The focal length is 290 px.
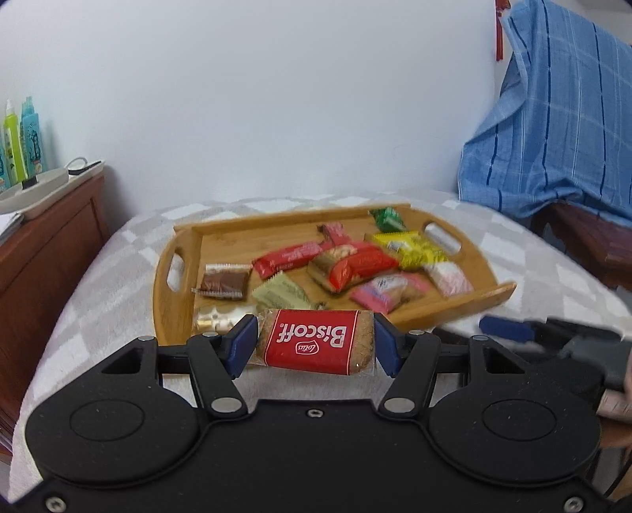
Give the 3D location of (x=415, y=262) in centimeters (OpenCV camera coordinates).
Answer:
(11.1, 1.4, 31.3)

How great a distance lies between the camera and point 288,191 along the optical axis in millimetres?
676

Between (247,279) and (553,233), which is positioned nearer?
(247,279)

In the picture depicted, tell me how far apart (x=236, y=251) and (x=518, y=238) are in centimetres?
49.0

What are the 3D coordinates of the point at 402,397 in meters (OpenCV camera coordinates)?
(0.021, 0.036, 0.063)

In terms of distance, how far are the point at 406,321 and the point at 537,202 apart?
641 millimetres

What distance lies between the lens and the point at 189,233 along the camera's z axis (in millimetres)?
375

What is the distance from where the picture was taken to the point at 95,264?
384 millimetres

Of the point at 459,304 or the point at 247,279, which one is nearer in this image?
the point at 459,304

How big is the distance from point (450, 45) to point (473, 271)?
64.1cm

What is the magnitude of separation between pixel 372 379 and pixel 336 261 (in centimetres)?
12.0

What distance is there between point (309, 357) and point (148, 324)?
0.706 ft

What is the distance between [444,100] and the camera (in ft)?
2.130

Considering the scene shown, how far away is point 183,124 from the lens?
0.542 metres

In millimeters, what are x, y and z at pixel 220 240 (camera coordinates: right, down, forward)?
(-130, -13, 392)

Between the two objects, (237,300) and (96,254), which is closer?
(237,300)

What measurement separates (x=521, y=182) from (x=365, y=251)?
0.643 meters

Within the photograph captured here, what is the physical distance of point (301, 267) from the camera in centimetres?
33.4

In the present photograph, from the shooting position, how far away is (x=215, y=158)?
59.7 cm

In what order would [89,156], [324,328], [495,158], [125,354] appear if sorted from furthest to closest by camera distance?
1. [495,158]
2. [89,156]
3. [324,328]
4. [125,354]

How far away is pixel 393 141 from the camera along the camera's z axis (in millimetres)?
677

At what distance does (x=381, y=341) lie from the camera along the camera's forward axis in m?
0.120

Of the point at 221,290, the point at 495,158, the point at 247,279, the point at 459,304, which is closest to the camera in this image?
the point at 459,304
